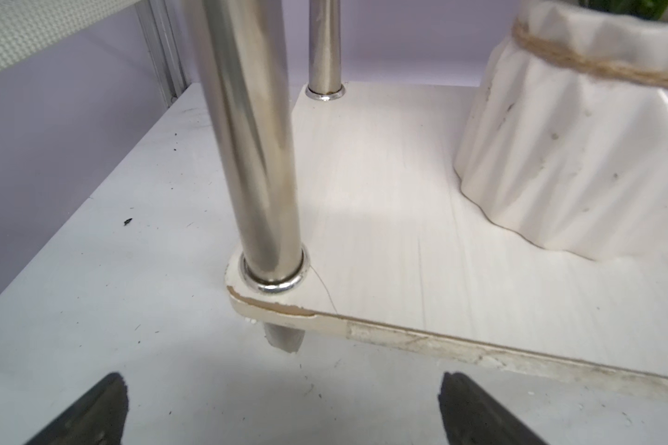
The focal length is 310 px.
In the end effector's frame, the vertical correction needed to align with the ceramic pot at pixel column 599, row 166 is 5 cm up.
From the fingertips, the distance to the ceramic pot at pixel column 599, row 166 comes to 13 cm.
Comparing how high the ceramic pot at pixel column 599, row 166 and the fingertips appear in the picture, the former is higher.
